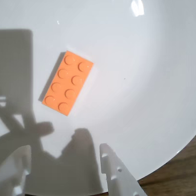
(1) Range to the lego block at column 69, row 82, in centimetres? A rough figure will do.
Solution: 11 centimetres
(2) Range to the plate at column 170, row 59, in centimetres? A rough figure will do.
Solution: 11 centimetres
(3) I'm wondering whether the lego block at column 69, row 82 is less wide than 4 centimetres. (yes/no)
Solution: yes
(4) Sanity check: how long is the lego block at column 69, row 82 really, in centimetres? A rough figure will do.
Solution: 4 centimetres
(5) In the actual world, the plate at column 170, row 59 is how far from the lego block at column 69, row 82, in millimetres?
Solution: 66 millimetres
